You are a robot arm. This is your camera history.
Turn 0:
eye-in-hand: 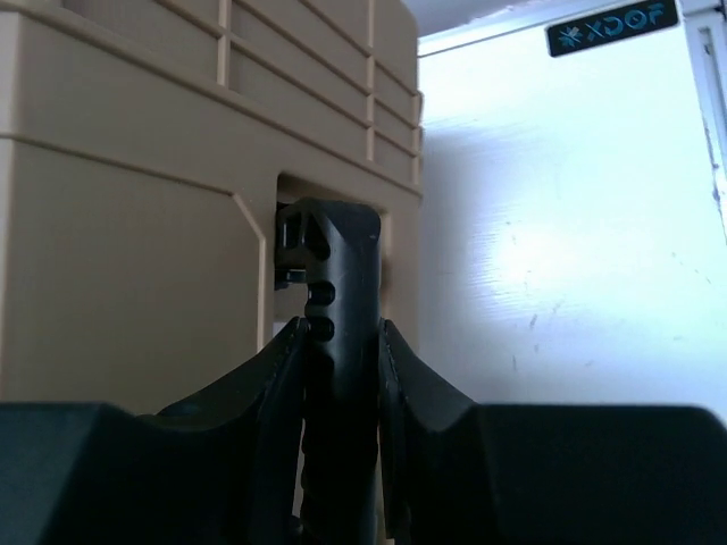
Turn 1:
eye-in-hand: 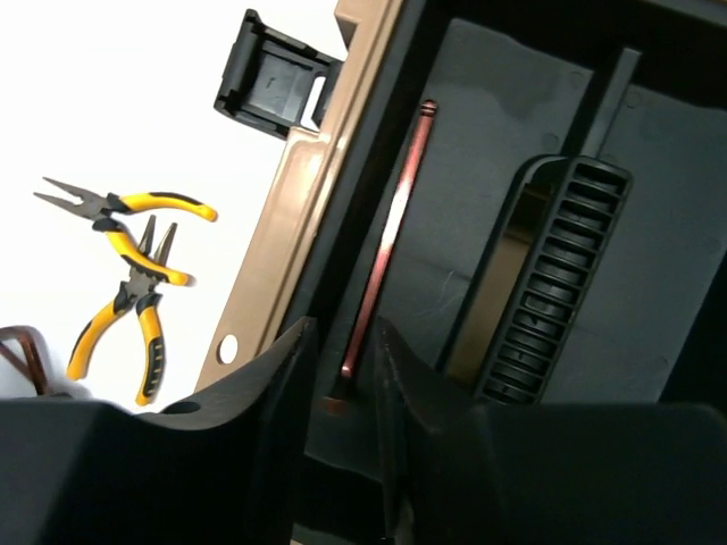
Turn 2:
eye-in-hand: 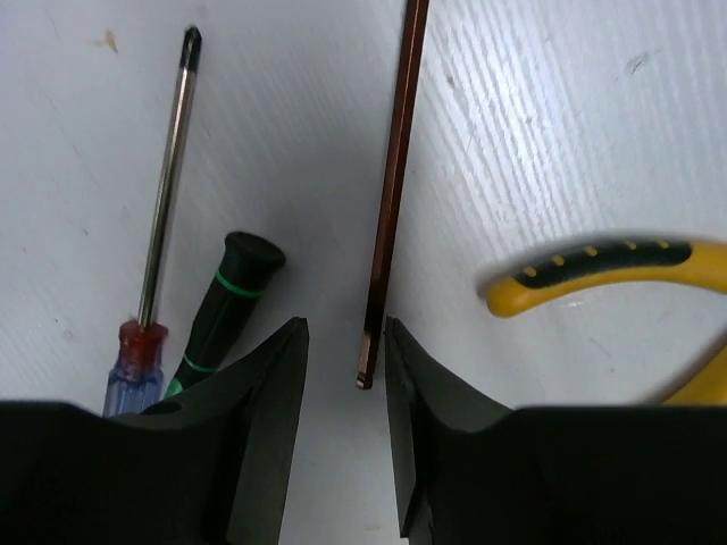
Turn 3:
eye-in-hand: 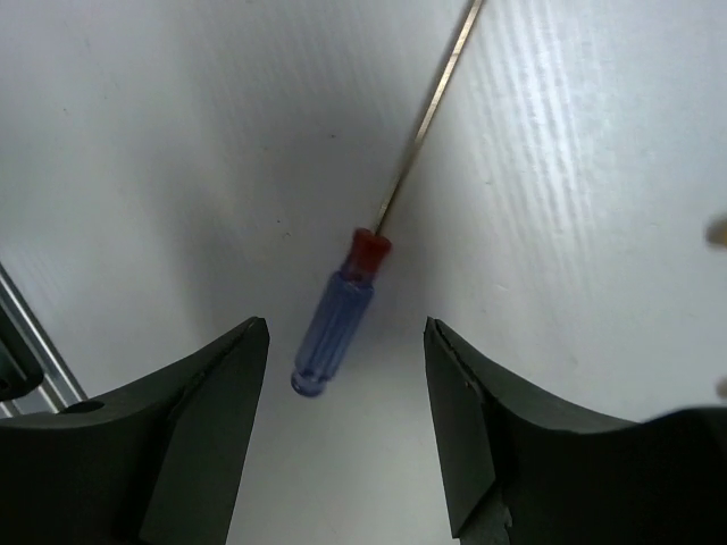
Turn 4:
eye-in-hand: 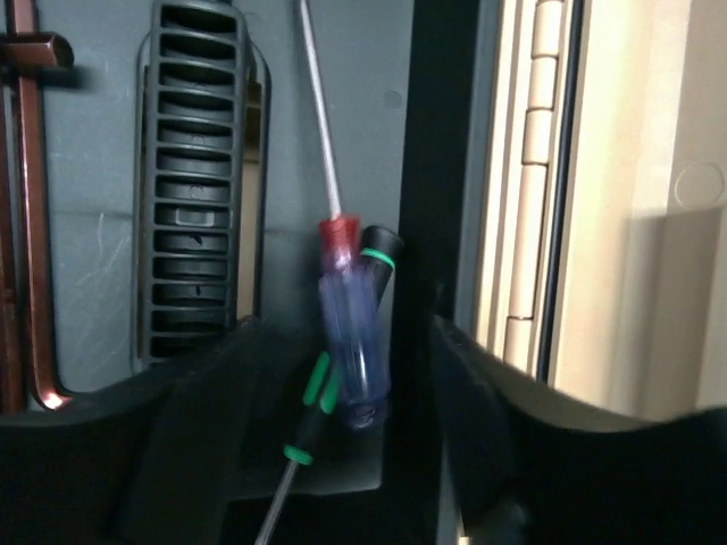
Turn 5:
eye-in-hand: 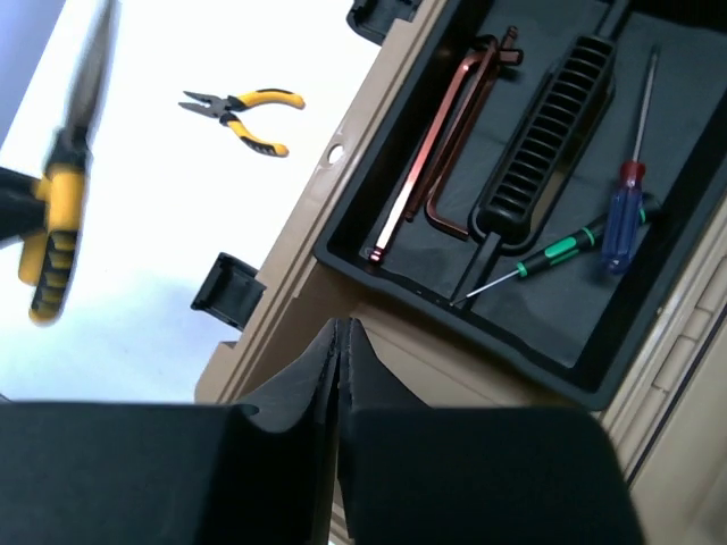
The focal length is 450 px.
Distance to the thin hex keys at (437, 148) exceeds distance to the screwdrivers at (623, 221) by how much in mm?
About 57 millimeters

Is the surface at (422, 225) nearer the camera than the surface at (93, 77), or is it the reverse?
The surface at (93, 77)

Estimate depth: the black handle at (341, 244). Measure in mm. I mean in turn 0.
About 122 millimeters

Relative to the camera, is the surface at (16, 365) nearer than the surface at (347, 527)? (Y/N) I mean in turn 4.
Y

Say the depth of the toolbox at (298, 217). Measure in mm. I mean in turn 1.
About 192 millimeters

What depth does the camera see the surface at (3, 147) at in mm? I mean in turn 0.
About 108 millimeters

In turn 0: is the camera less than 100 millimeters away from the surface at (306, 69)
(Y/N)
N

